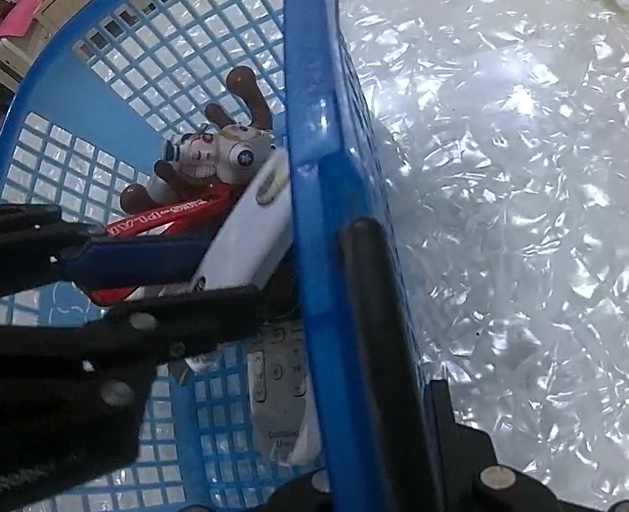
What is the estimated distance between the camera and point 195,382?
0.237 metres

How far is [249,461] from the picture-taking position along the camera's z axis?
0.206 metres

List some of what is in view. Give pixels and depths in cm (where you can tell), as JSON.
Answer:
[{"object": "white remote", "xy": [281, 401], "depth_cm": 17.9}, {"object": "pearly table", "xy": [619, 223], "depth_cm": 16.1}, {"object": "dongle", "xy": [256, 223]}]

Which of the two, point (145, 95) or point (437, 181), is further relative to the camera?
point (145, 95)

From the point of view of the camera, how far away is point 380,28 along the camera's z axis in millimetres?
269

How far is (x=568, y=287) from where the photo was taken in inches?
6.49

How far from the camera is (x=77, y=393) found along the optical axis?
0.076 metres

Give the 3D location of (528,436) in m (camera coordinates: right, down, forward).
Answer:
(0.086, 0.075, 0.153)

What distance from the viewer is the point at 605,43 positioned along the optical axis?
19.1cm

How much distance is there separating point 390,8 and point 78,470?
1.020 feet

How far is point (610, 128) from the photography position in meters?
0.176

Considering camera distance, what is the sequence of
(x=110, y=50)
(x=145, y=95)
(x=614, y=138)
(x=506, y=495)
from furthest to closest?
(x=145, y=95), (x=110, y=50), (x=614, y=138), (x=506, y=495)

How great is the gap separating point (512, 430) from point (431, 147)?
14.5 cm

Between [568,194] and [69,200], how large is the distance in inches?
10.01

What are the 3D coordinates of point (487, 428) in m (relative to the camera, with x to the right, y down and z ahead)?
(0.070, 0.073, 0.163)

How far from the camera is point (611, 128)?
0.577 feet

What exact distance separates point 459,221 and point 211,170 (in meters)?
0.119

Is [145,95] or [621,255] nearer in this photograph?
[621,255]
